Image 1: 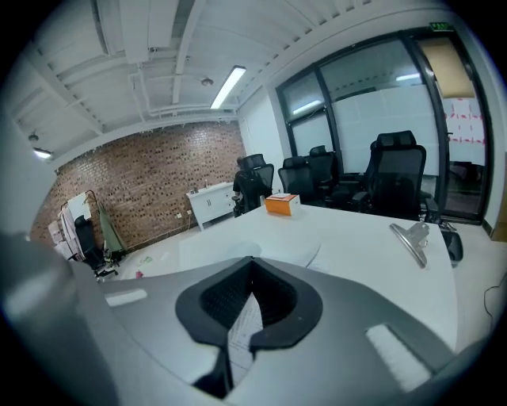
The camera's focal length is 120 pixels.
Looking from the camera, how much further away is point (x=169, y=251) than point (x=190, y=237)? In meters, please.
Depth difference is 1.28 meters.

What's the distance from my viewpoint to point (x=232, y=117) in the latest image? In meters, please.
Around 2.76 meters.

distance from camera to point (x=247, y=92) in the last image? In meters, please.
It's roughly 2.19 meters from the lens.

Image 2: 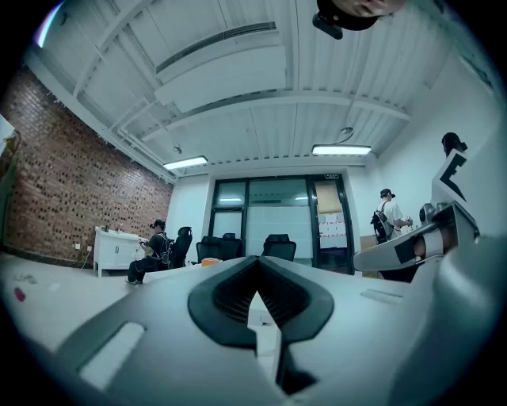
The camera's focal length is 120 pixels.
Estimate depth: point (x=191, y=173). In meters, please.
Looks like 3.13 meters.

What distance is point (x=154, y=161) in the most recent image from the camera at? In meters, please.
Roughly 2.45 meters.

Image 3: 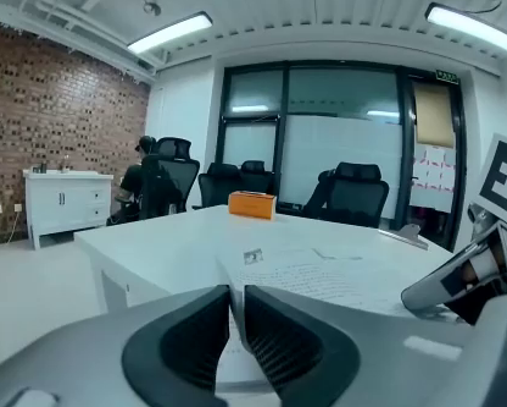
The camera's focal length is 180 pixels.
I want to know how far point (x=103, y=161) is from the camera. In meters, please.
Close to 2.08 meters.

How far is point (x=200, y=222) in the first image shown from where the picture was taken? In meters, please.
Somewhere near 2.34 meters.

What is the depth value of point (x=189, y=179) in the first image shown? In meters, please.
About 2.47 meters.

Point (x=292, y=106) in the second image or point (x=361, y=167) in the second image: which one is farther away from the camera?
I think point (x=361, y=167) in the second image.

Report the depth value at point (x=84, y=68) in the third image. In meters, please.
Roughly 1.44 meters from the viewpoint.

